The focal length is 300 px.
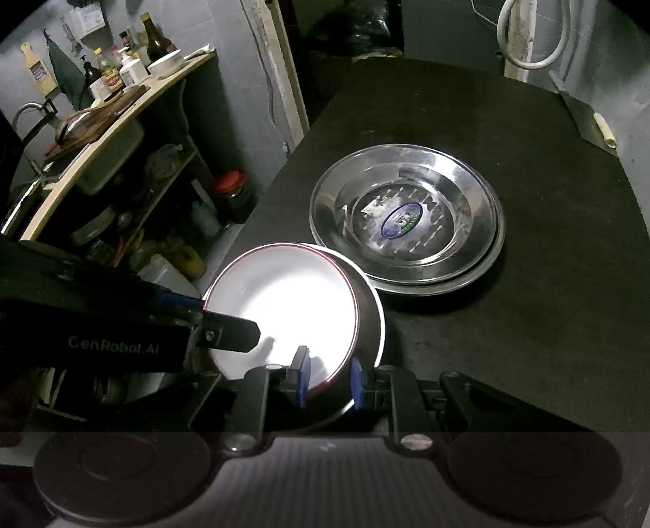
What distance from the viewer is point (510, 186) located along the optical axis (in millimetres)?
277

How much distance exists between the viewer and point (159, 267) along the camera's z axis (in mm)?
968

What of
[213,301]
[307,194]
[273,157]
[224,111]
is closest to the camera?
[213,301]

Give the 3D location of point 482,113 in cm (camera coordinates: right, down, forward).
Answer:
(22.2, -24.5, 35.2)

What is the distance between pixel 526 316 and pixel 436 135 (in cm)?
24.9

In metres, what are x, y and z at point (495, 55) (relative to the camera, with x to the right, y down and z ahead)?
(0.632, -0.864, 0.782)

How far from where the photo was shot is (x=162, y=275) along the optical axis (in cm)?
96.5

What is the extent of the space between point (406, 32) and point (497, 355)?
1.223 m

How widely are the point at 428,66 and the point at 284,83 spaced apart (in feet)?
1.964

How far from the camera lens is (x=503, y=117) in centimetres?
34.5

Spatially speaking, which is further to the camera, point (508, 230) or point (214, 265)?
point (214, 265)

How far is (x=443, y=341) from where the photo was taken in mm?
212

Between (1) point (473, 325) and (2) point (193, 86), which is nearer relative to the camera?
(1) point (473, 325)

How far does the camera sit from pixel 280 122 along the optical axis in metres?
1.020

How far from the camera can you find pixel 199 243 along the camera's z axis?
51.38 inches

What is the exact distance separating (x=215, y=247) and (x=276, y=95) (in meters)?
0.722

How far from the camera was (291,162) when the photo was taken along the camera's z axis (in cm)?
34.0

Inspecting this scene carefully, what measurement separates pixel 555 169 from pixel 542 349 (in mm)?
243

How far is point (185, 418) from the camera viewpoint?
2.39 inches

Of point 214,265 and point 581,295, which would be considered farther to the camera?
point 214,265

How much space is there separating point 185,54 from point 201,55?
9.5cm

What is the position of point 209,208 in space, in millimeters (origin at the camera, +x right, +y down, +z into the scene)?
(-562, -337, 1295)

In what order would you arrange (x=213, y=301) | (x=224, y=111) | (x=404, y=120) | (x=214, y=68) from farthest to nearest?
(x=224, y=111)
(x=214, y=68)
(x=404, y=120)
(x=213, y=301)
